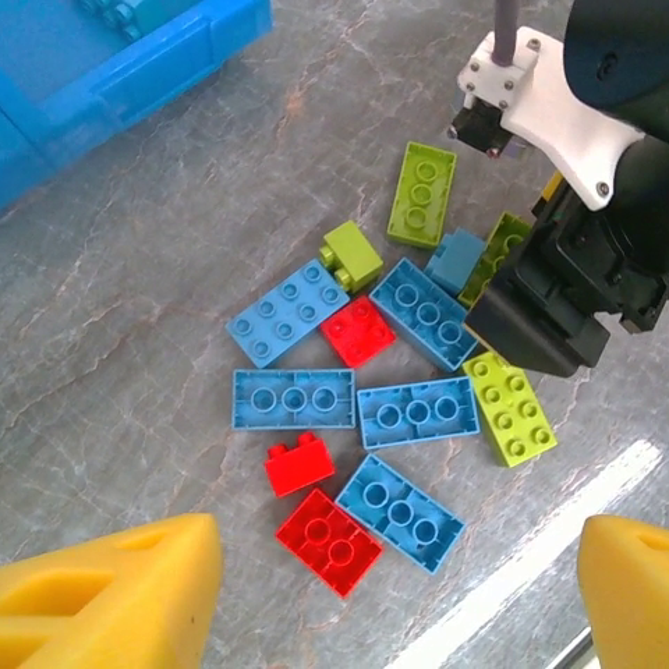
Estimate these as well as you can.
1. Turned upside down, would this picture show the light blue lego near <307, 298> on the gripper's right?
yes
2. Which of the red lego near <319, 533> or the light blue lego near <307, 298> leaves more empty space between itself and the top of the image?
the red lego
